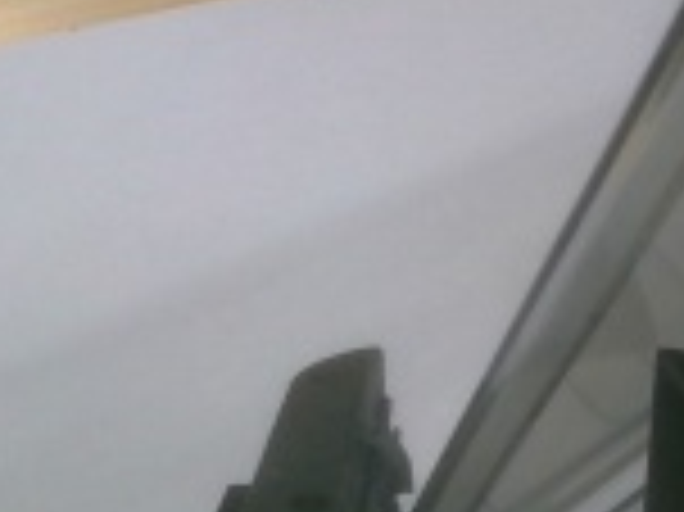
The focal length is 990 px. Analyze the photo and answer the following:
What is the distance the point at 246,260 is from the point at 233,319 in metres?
0.022

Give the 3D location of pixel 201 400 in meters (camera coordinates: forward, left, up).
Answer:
(0.228, 0.032, -0.034)

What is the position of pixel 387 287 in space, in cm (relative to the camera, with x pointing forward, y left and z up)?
(26.6, -1.3, -0.9)

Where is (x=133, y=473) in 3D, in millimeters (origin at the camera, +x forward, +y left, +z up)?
(210, 44, -47)

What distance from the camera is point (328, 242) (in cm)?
27.5

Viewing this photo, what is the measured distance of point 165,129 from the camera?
0.980 ft

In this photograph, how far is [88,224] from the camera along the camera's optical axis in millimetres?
264

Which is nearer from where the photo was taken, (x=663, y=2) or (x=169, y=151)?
(x=169, y=151)

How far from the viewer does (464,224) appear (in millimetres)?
291

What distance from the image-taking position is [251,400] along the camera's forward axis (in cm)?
23.0

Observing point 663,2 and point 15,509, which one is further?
point 663,2

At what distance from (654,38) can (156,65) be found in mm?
202

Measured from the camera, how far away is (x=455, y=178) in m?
0.308

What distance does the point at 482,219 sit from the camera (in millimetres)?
295

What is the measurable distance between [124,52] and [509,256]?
0.137 m

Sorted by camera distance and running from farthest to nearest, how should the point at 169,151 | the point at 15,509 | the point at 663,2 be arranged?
the point at 663,2 → the point at 169,151 → the point at 15,509

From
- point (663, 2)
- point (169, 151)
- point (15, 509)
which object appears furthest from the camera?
point (663, 2)

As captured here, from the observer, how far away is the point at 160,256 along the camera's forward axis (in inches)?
10.23

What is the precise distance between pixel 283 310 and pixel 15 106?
10.3cm

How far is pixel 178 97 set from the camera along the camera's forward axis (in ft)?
1.020

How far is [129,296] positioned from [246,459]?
56 millimetres

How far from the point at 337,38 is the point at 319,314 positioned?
13.4cm
